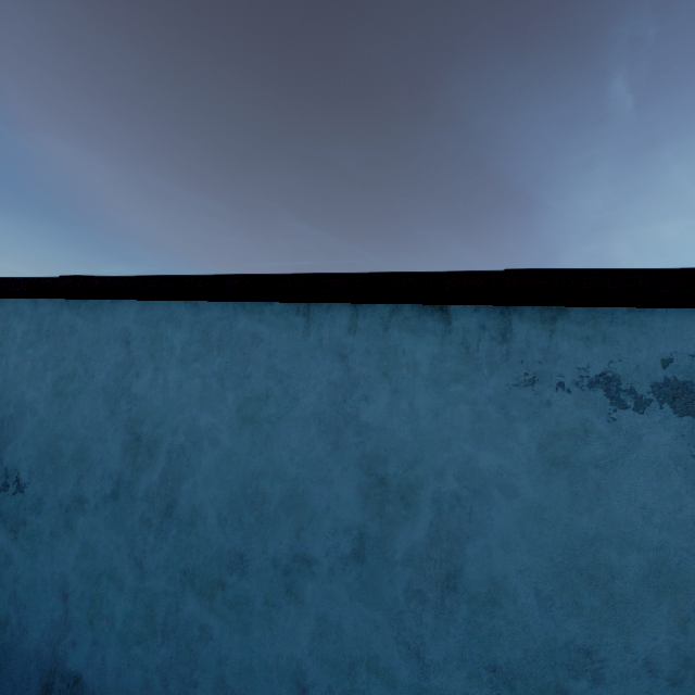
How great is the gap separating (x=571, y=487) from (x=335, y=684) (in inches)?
86.5

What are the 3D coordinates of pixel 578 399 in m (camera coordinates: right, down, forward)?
(1.63, 0.36, 2.46)

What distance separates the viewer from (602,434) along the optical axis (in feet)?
7.77

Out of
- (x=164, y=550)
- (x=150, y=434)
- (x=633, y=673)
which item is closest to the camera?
(x=633, y=673)

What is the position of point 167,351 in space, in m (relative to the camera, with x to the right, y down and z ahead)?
(-1.87, 0.04, 3.62)

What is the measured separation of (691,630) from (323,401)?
2.70 meters

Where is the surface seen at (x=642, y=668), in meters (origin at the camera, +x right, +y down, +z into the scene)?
(1.75, 1.90, 2.06)

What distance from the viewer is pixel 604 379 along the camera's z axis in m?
2.43

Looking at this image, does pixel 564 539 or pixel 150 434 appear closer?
pixel 564 539

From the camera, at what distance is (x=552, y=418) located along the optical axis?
2.47m

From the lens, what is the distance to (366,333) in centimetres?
303

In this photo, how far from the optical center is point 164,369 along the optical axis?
3586mm

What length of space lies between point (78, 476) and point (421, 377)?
365cm

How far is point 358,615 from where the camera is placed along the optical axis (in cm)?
256

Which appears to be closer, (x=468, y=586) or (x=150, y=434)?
(x=468, y=586)

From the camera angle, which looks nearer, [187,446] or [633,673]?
[633,673]

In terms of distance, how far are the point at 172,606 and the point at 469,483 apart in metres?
2.74

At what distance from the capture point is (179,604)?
117 inches

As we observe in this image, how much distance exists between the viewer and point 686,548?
6.94ft

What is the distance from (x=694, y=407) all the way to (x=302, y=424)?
9.06ft

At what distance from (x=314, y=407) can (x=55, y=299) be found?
3760 mm

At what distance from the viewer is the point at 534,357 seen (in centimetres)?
259

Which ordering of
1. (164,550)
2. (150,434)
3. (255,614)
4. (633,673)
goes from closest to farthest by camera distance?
(633,673) → (255,614) → (164,550) → (150,434)
